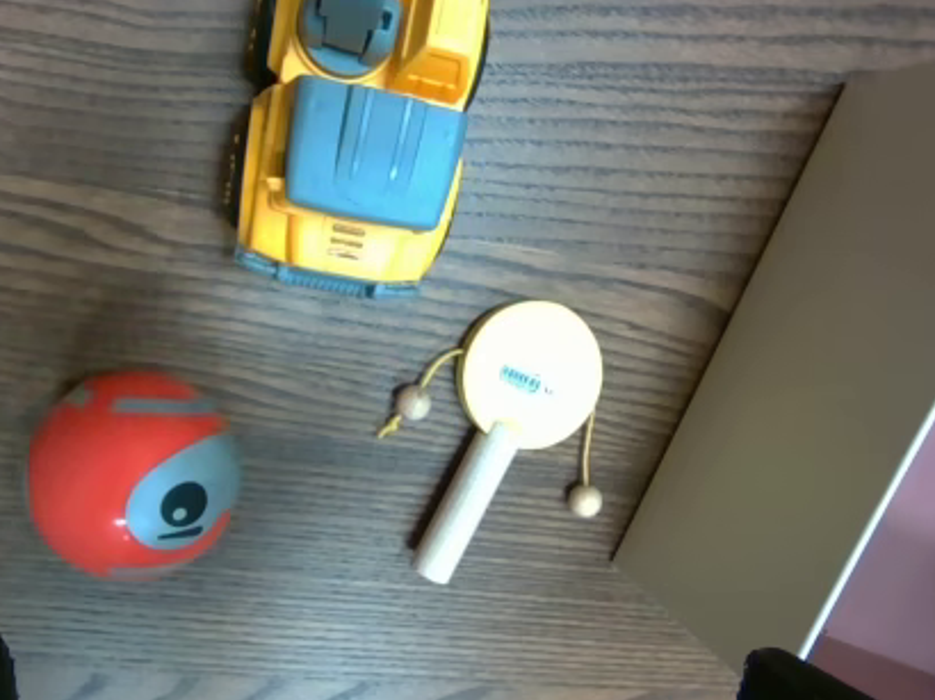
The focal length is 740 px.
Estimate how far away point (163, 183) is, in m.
0.223
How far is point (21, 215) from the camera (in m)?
0.218
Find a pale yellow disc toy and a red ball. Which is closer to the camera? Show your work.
Pale yellow disc toy: pixel (530, 375), depth ≈ 24.8 cm
Red ball: pixel (135, 461), depth ≈ 18.5 cm
Depths: 18.5 < 24.8
Closer to the camera: red ball
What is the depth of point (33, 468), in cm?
19.2
